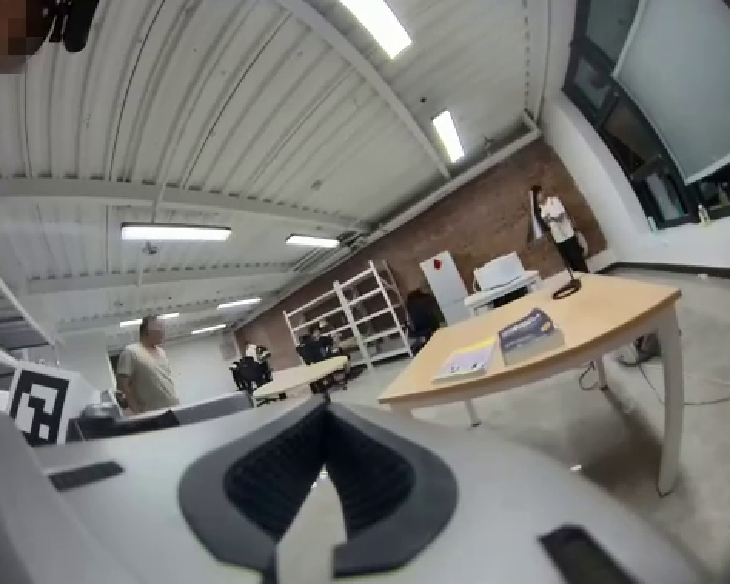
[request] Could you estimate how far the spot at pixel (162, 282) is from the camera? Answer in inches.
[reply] Somewhere near 114 in.
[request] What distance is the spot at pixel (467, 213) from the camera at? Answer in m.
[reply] Estimated at 4.11 m.
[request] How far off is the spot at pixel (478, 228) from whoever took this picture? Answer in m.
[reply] 4.06 m or so.
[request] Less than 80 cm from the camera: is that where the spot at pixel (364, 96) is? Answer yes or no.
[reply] no
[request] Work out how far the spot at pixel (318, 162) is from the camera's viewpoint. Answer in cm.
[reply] It's 246 cm away.
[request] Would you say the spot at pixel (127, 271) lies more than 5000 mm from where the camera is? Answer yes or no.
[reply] no
